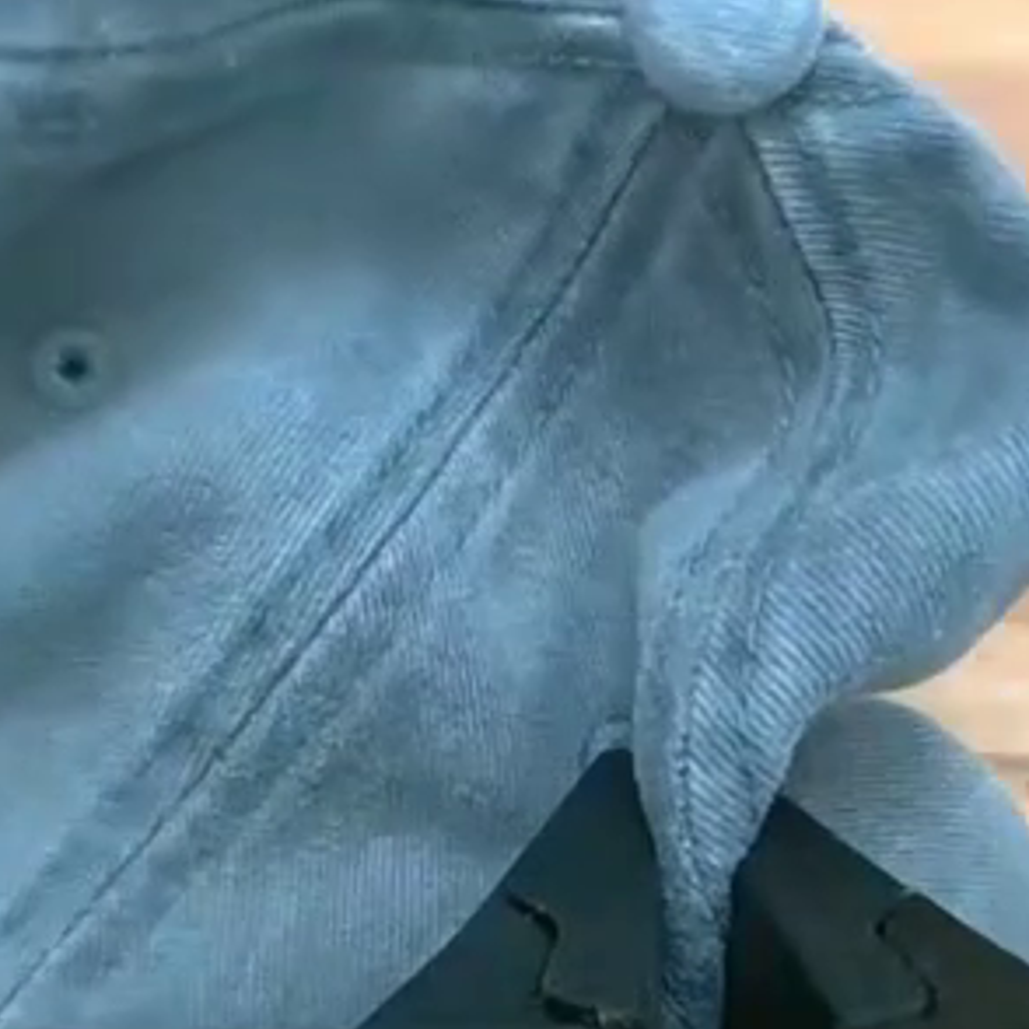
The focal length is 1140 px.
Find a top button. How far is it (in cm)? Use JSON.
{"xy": [729, 22], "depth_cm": 10.7}
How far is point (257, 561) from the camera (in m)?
0.13
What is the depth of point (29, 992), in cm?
13.2
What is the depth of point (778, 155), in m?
0.11
